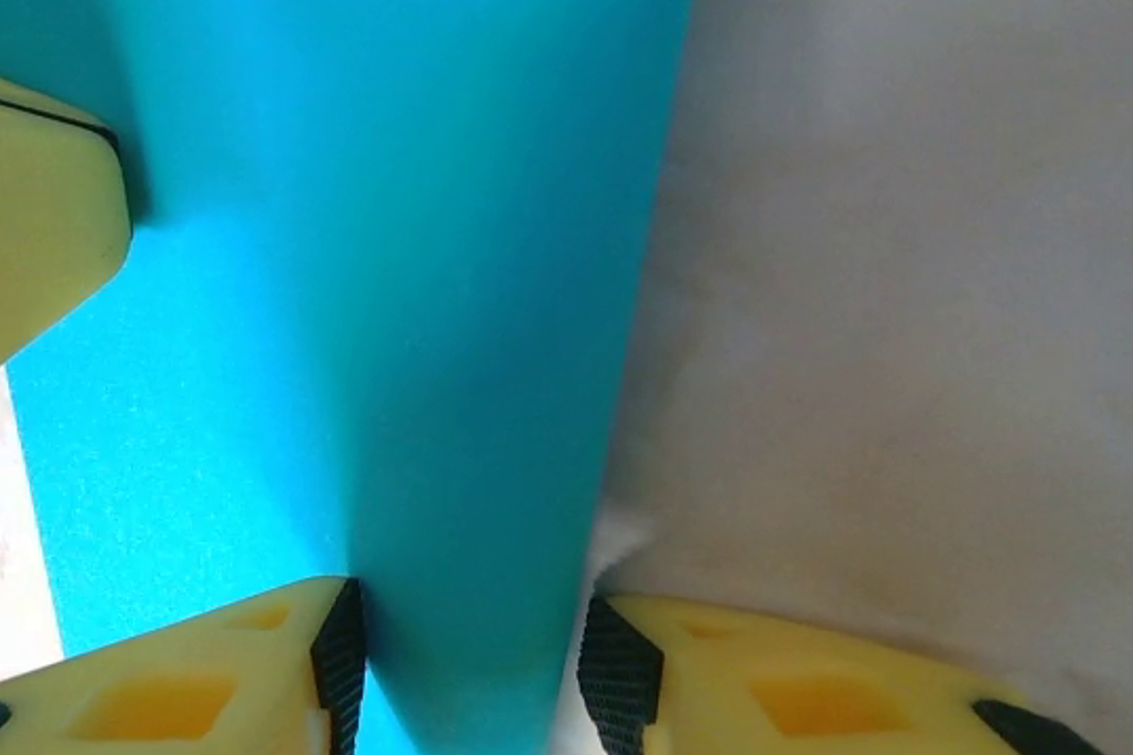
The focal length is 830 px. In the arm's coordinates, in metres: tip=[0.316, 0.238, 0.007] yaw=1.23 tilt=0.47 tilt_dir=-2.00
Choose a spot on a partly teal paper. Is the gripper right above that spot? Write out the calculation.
Partly teal paper: at (370, 24)
Where the gripper would land: (495, 615)
Error right in the image ≈ -0.012 m
Error up in the image ≈ 0.063 m
Image right, in the arm's axes = (cos(yaw), sin(yaw)) = (cos(1.23), sin(1.23)) = (0.334, 0.942)
Image up, in the arm's axes = (-sin(yaw), cos(yaw)) = (-0.942, 0.334)
Move = error right × image right + error up × image up = -0.012 × (0.334, 0.942) + 0.063 × (-0.942, 0.334) = (-0.063, 0.010) m
Goal = tip + move = (0.316, 0.238) + (-0.063, 0.010) = (0.253, 0.248) m
Distance to move = √((-0.063)² + 0.010²) = 0.064 m
Lined up (within 0.02 m)? 0.064 ≥ 0.02, so no
